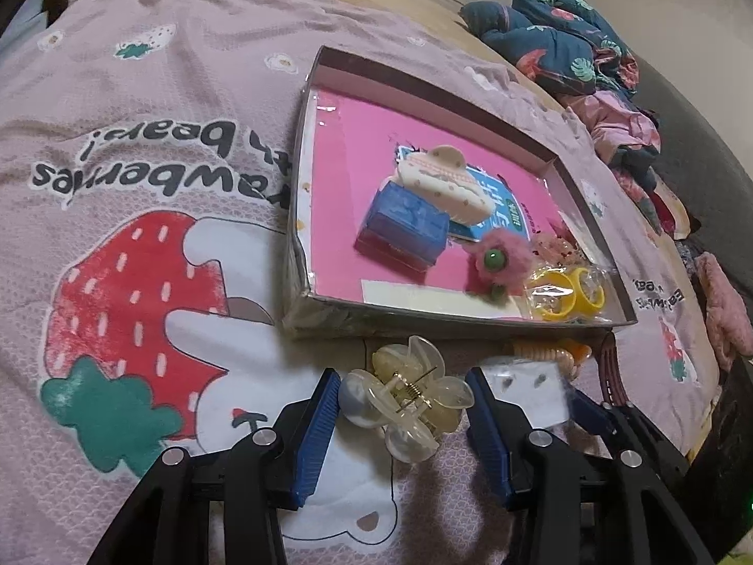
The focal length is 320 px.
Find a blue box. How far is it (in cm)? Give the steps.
Pixel: (402, 225)
Endpoints: (368, 210), (445, 243)
Apparent span = √((445 − 368)² + (243 − 210)²) = 84 px
True span ≈ 4.4 cm
Distance = focal length × true span / apparent span = 320 × 4.4 / 84 = 16.8 cm
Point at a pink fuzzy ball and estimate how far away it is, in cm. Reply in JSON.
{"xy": [520, 263], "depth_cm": 18.4}
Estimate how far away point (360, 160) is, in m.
0.201
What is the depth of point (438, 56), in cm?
37.6
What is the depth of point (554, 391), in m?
0.167
